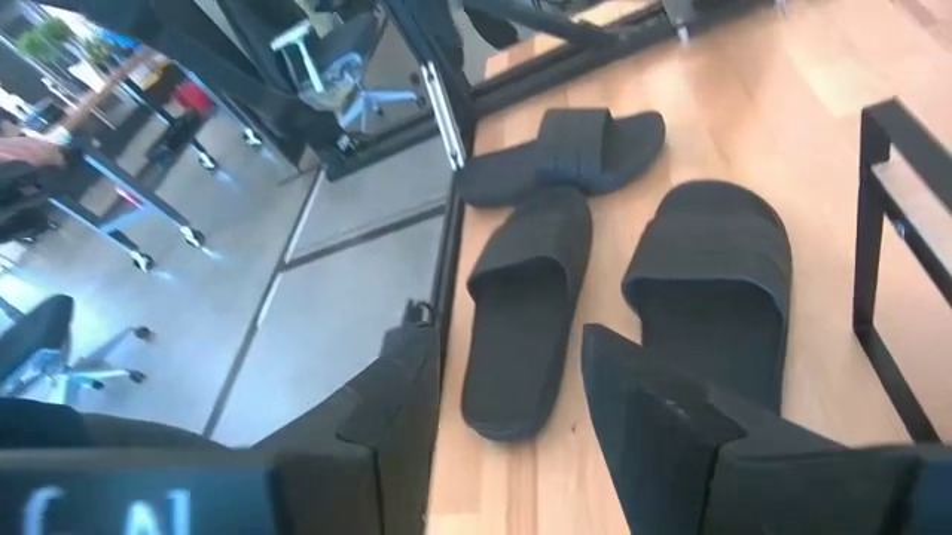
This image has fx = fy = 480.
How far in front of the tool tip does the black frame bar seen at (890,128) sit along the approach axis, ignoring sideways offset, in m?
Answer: roughly 0.100 m
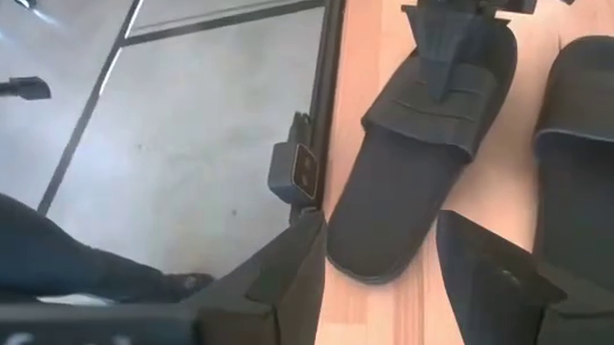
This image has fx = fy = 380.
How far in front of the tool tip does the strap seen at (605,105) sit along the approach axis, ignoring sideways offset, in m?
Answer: roughly 0.177 m
